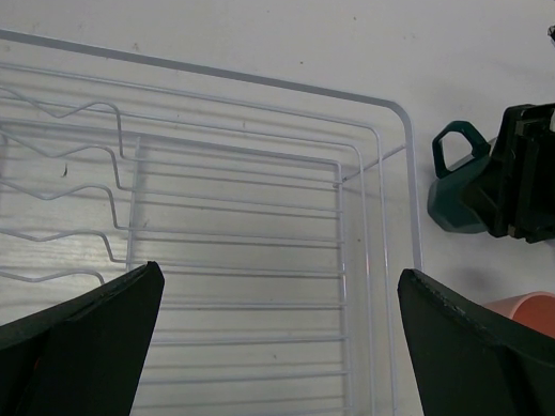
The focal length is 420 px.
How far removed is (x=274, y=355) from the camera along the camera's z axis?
371 millimetres

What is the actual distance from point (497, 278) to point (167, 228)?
36.6cm

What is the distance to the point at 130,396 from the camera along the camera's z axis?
12.5 centimetres

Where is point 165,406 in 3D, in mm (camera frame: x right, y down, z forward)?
(-91, 162, 335)

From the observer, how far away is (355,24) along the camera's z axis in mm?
503

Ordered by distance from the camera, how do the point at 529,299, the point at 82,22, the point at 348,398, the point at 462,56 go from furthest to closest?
the point at 462,56 → the point at 82,22 → the point at 348,398 → the point at 529,299

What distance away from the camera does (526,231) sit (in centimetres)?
30.4

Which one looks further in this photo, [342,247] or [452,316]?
[342,247]

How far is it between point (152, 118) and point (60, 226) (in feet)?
0.41

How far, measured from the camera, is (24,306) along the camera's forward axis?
0.33 metres

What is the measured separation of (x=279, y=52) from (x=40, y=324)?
1.377 ft

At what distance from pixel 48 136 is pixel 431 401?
1.211 feet

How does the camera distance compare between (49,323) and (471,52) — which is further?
(471,52)

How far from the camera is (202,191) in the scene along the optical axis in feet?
1.29

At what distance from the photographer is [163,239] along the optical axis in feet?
1.22

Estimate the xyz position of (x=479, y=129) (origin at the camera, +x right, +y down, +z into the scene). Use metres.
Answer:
(0.254, -0.098, 0.516)

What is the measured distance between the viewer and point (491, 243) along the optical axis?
1.557ft

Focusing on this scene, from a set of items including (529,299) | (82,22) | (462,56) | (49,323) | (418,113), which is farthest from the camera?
(462,56)

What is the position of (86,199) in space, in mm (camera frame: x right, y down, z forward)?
(-163, -7, 363)

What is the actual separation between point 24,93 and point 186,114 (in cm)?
13.7

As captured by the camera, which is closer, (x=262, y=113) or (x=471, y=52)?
(x=262, y=113)

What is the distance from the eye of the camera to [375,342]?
0.40 m
